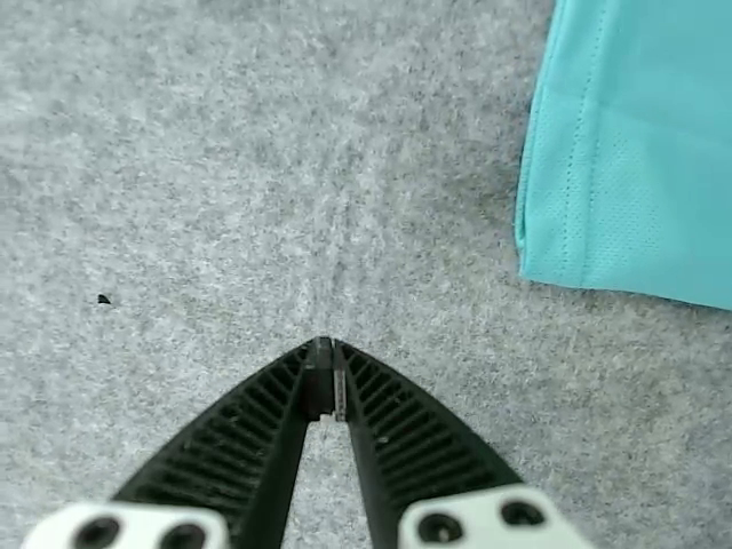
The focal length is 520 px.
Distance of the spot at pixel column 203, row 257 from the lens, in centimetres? 18.1 centimetres
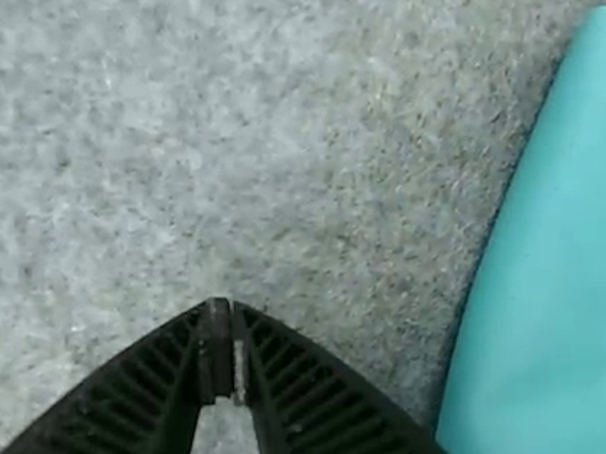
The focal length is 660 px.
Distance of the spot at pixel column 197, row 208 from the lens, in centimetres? 12.6 centimetres
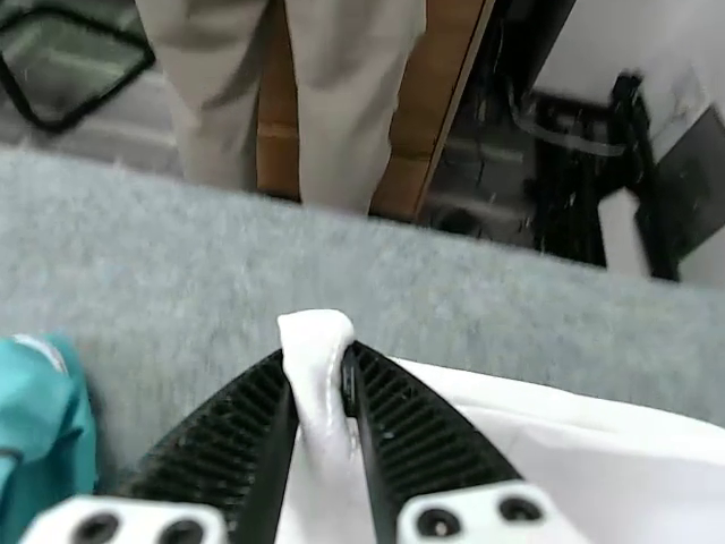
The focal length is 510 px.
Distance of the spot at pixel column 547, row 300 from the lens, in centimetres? 30.5 centimetres
